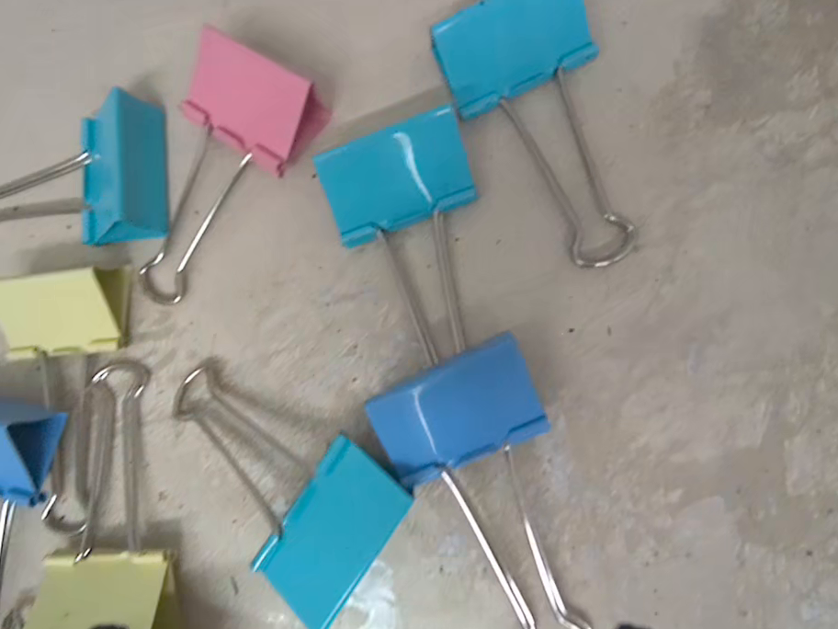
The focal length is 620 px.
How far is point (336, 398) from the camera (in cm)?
22.9
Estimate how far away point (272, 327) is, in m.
0.239
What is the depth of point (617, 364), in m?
0.209
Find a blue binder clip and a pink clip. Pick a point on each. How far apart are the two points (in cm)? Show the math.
Blue binder clip: at (326, 542), depth ≈ 20.1 cm
Pink clip: at (253, 101), depth ≈ 23.3 cm
Difference across the image ≈ 14.6 cm
Depth difference = 23.3 − 20.1 = 3.2 cm
Distance = √(difference across the image² + depth difference²) = √(14.6² + 3.2²) = 14.9 cm
